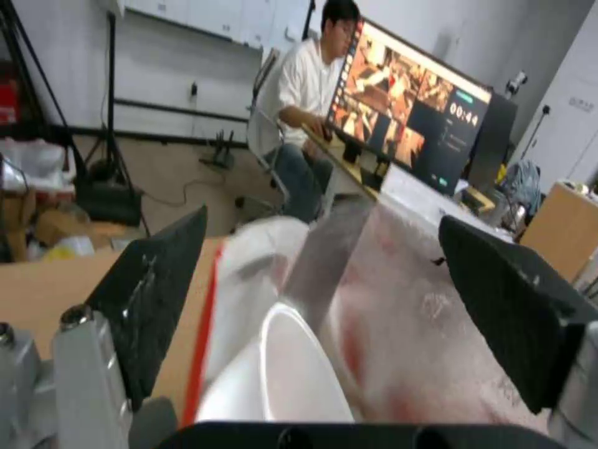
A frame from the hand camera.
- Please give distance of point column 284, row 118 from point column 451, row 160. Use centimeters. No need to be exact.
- 98 cm
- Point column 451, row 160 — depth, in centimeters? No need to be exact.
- 131 cm
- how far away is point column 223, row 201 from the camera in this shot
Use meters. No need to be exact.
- 2.52 m
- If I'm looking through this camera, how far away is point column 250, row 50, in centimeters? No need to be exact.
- 289 cm
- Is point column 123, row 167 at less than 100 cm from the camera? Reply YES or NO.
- NO
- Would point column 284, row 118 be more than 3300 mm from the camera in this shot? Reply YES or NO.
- NO
